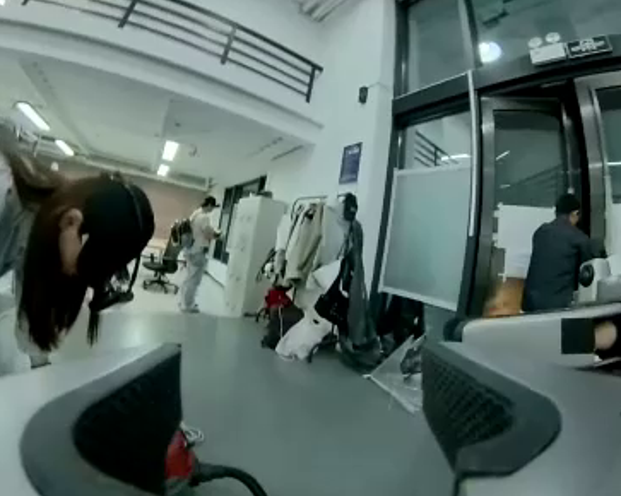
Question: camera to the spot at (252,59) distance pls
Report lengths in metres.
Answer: 2.825 metres.

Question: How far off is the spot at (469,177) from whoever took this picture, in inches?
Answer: 77.7 inches.

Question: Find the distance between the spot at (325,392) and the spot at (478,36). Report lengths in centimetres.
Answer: 353.6 centimetres.

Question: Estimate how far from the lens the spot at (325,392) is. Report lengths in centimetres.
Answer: 174.5 centimetres.

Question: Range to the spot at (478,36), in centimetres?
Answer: 185.4 centimetres.

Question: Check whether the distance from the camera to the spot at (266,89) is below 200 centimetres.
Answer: No.

